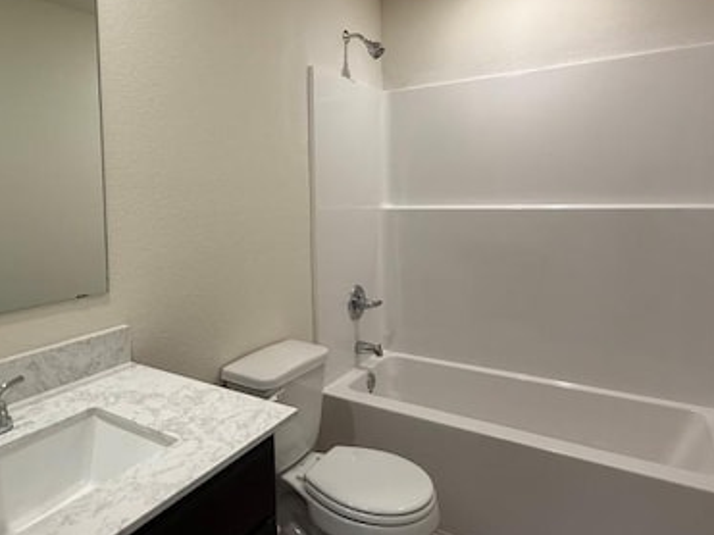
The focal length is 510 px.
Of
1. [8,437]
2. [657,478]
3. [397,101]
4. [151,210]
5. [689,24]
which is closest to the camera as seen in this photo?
[8,437]

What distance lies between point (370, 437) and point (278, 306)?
672 millimetres

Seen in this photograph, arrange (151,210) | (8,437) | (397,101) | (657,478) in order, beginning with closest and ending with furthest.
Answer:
(8,437) → (151,210) → (657,478) → (397,101)

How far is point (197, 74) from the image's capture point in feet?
5.00

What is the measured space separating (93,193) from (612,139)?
2.19 m

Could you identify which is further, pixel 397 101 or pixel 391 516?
pixel 397 101

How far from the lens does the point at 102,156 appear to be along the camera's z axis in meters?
1.24

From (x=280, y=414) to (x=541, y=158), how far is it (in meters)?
1.94

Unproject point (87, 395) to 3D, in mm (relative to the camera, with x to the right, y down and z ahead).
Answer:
(-653, 306, 1158)

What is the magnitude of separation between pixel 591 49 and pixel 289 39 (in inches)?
55.7

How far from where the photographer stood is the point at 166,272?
4.84ft

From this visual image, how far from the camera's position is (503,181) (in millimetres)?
2625

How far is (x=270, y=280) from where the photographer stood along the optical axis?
1959 millimetres

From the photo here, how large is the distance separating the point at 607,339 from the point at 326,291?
1.26 m

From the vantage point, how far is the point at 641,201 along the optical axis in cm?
241

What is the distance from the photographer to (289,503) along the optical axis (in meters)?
1.89

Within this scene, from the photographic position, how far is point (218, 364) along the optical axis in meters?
1.71

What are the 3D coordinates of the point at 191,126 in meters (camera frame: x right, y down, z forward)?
(-0.54, -0.45, 1.52)

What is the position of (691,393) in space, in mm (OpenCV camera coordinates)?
(1339, 498, 2417)

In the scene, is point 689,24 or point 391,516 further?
point 689,24

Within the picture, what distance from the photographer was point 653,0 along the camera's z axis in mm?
2328

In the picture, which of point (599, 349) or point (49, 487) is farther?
point (599, 349)

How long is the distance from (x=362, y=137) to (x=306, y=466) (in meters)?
1.58
